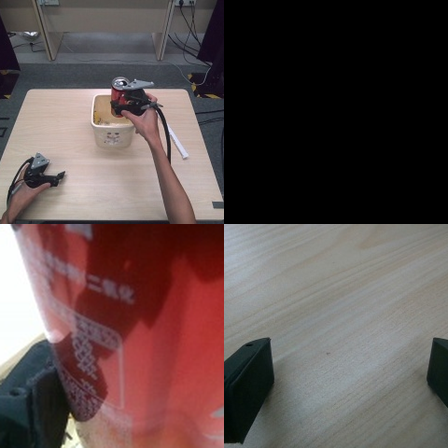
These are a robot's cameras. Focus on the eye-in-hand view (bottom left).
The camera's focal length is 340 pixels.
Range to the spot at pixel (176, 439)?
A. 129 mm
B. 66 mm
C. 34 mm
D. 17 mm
B
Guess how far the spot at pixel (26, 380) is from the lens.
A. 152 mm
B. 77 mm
B
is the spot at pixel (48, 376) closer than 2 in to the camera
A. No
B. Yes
A
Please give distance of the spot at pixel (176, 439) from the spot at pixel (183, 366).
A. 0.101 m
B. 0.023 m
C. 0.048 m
B
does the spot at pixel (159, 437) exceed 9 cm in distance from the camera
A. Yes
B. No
B
